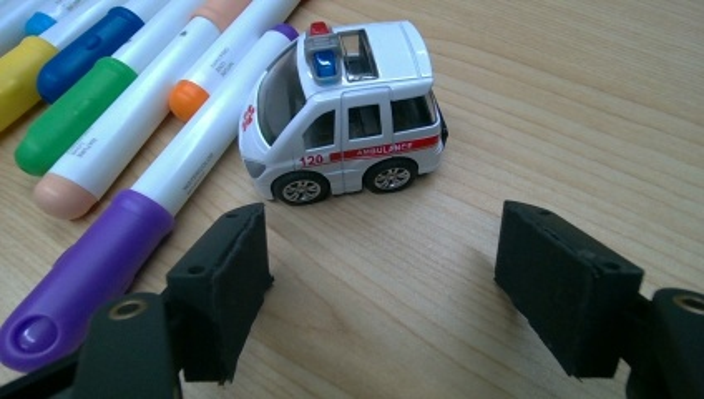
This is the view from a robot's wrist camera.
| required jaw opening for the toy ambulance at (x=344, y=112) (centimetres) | 6 |
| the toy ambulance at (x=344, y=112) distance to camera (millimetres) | 90 |
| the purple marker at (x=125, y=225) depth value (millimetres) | 96 |
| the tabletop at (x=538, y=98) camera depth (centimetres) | 14 |
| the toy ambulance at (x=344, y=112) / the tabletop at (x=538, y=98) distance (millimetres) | 94 |
